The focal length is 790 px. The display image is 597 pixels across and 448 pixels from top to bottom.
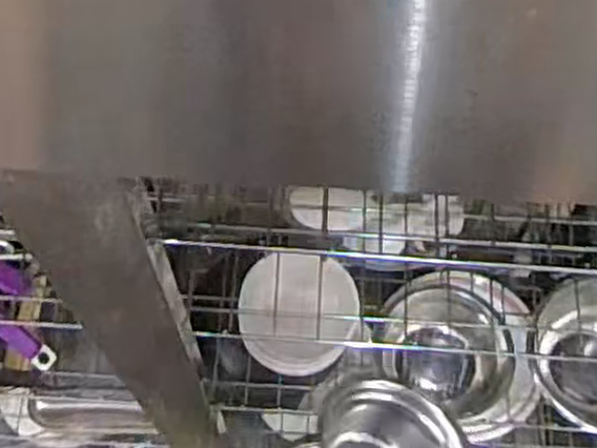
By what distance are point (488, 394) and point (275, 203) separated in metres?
0.323

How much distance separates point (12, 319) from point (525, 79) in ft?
2.104

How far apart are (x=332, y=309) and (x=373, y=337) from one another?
5.6 cm

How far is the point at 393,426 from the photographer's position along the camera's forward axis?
71.1cm

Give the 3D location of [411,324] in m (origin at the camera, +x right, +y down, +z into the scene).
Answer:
(0.130, 0.116, 0.910)

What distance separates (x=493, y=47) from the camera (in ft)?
2.686

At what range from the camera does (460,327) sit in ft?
3.003

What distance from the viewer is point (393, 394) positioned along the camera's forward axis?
0.692 m

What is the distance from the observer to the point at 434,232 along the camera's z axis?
2.969 feet

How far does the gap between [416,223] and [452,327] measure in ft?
0.410

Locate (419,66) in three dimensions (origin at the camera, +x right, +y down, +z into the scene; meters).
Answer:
(0.136, -0.175, 0.889)

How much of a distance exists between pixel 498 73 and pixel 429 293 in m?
0.253

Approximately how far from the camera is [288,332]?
88.3cm

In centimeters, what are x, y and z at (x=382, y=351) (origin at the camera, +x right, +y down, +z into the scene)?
(9.4, 14.4, 88.8)

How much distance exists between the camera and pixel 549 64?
780 mm

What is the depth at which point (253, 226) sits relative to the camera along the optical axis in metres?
0.868

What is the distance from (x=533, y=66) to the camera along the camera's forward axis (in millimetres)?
790

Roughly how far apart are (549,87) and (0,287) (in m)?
0.643
